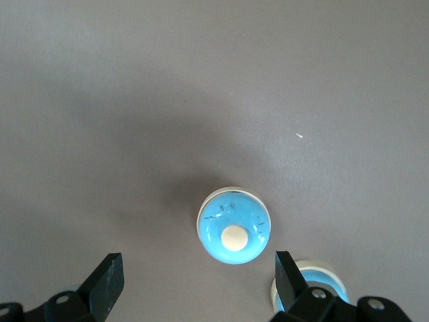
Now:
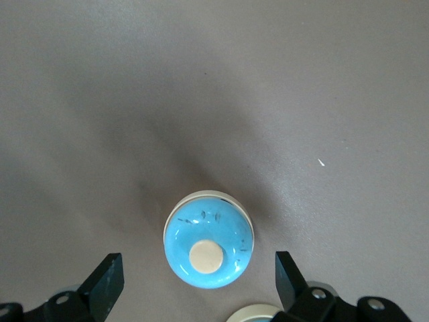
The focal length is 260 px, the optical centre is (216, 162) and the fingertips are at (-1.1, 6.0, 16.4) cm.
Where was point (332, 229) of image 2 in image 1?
[328, 184]
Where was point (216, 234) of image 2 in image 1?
[237, 219]
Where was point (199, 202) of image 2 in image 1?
[216, 200]
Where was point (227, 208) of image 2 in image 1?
[238, 197]
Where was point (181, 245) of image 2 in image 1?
[213, 235]
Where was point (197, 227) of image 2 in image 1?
[220, 218]
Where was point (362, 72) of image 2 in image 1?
[305, 54]
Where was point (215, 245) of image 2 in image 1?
[238, 227]
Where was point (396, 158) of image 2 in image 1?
[357, 110]
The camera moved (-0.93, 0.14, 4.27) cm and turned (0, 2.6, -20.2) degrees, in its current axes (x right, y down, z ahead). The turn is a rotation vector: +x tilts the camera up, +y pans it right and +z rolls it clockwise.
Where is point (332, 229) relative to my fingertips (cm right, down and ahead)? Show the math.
Match in image 1: (328, 184)
Lens distortion: small
Without the rotation = (328, 184) rotated by (0, -2.6, 20.2) degrees = (300, 218)
Disparity in x = 300 - 332 = -32 px
Pixels from centre = 300 - 216 = 84 px
Depth = (focal length * move right - pixels from centre * move ahead) / disparity = (260 * (-0.93) - 84 * 4.27) / (-32) = (-241.8 - 358.68) / (-32) = -600.48 / (-32) = 18.8 cm
Right of the camera = (x - centre x) * depth / focal length = (332 - 216) * 18.8 / 260 = 8.4 cm
Down from the camera = (y - centre y) * depth / focal length = (229 - 162) * 18.8 / 260 = 4.8 cm
Offset = (right, down, depth) - fingertips = (8.4, 4.8, 18.8) - (-1.1, 6.0, 16.4) = (9.5, -1.2, 2.4) cm
Would the fingertips close on that exact spot? no
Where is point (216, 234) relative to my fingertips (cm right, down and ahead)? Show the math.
Match in image 1: (237, 219)
Lens distortion: small, but there's too little parallax to triangulate reliably
Estimated depth: about 15.4 cm
Right of the camera = (x - centre x) * depth / focal length = (216 - 216) * 15.4 / 260 = 0.0 cm
Down from the camera = (y - centre y) * depth / focal length = (234 - 162) * 15.4 / 260 = 4.3 cm
Offset = (right, down, depth) - fingertips = (0.0, 4.3, 15.4) - (-1.1, 6.0, 16.4) = (1.1, -1.7, -1.0) cm
Would the fingertips close on that exact spot? maybe
